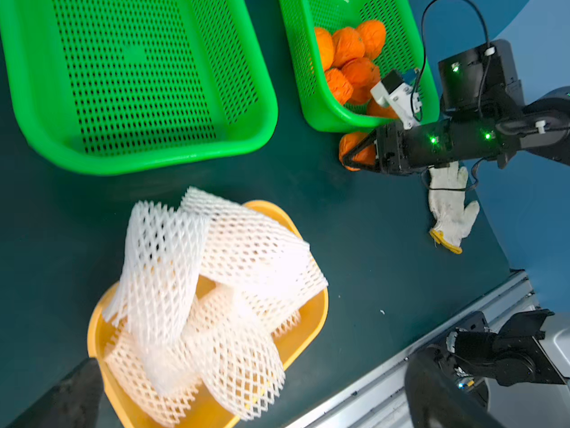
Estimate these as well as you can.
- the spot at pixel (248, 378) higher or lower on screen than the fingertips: lower
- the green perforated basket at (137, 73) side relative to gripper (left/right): left
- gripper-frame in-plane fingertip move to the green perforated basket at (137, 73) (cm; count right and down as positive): [-15.2, -3.2]
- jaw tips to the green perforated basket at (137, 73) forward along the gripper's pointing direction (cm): 35.3
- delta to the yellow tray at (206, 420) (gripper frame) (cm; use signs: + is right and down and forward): [-4.4, 22.1, 9.7]
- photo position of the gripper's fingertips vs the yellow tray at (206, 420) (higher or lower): higher
